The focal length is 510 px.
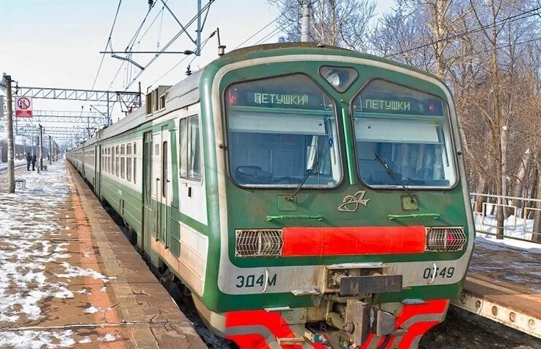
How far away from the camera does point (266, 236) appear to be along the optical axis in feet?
14.6

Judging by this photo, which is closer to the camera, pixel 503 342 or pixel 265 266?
pixel 265 266

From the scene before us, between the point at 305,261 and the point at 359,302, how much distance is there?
59 centimetres

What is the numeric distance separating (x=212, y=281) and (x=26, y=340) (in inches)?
67.3

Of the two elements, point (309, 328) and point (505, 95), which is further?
point (505, 95)

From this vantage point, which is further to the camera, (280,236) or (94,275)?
(94,275)

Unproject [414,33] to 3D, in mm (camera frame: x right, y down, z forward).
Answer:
(6587, -6441, 24034)

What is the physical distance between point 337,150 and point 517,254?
591 centimetres

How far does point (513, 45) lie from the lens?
19664 mm

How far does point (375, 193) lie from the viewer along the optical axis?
194 inches

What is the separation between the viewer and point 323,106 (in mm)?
5009

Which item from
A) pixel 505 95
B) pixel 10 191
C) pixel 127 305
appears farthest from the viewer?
pixel 505 95

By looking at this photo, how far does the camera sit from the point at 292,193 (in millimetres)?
4646

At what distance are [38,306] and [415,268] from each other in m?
3.93

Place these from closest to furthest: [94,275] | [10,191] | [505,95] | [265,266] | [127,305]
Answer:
[265,266]
[127,305]
[94,275]
[10,191]
[505,95]

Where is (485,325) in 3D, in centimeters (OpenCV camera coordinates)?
(276, 195, 663)

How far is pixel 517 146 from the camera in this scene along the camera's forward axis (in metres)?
25.6

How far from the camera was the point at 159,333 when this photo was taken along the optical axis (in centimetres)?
469

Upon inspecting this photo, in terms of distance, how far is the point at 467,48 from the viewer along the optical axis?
18796 millimetres

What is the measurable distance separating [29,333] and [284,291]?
2.34 m

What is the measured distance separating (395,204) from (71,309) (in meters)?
3.48

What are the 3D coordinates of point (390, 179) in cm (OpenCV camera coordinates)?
(119, 5, 512)

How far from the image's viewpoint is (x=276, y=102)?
16.0 feet
